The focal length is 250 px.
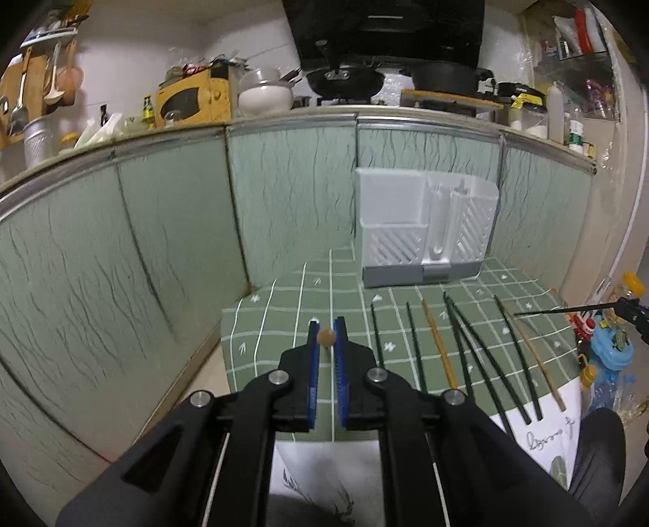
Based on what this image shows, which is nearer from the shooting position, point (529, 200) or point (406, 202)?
point (406, 202)

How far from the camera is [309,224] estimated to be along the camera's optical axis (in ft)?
2.757

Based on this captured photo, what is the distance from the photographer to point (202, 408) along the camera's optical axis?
0.062m

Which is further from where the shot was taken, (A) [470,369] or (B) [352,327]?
(B) [352,327]

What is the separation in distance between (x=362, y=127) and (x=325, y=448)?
29.06 inches

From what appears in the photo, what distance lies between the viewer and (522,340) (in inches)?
10.90

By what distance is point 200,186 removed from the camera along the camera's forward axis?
2.241ft

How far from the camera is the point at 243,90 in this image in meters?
0.643

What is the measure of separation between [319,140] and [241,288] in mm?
656

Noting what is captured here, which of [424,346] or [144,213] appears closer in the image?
[424,346]

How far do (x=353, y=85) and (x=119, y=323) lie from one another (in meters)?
1.050

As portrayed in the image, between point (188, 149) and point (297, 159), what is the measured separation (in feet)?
1.129

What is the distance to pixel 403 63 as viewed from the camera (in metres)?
0.865

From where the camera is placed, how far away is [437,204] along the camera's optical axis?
34.7 centimetres

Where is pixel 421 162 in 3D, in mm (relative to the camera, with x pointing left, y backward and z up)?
(-284, -643, 311)

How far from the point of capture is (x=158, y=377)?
551 millimetres

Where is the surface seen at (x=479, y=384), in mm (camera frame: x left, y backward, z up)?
(-187, -234, -139)

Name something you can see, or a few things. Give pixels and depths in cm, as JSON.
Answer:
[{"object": "white slotted utensil holder", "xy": [422, 227], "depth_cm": 35.9}]
